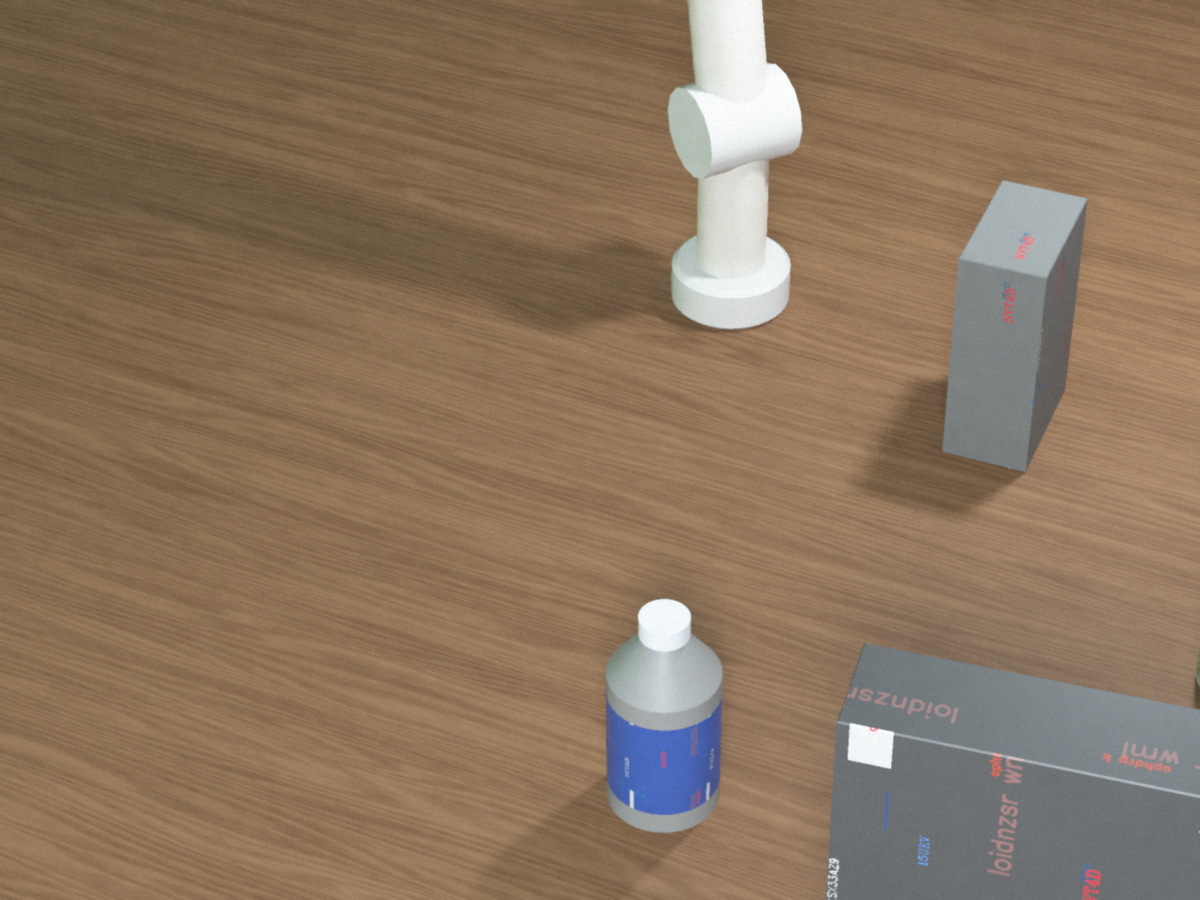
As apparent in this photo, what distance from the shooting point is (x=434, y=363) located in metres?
2.074

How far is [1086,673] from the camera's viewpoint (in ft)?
5.955

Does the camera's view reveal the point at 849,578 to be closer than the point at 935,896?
No

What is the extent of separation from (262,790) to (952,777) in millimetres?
527

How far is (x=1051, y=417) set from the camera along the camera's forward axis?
6.613 feet

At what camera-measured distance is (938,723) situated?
4.498 feet

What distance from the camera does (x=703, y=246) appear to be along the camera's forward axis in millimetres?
2088

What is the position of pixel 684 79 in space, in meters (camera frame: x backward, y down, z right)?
(-2.374, -0.306, 0.070)

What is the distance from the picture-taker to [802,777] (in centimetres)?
174.6

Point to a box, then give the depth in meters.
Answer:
[1013,324], 1.901 meters

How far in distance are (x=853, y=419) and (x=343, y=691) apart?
43.5 centimetres

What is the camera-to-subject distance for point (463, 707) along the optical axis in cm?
179.6

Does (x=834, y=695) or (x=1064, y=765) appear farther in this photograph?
(x=834, y=695)

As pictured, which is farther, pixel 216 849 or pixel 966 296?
pixel 966 296

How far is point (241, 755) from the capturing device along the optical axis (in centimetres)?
176.4

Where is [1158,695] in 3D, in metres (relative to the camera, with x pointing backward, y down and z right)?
(-1.799, 0.154, 0.349)

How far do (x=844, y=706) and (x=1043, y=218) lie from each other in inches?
24.94

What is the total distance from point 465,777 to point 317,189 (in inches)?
25.96
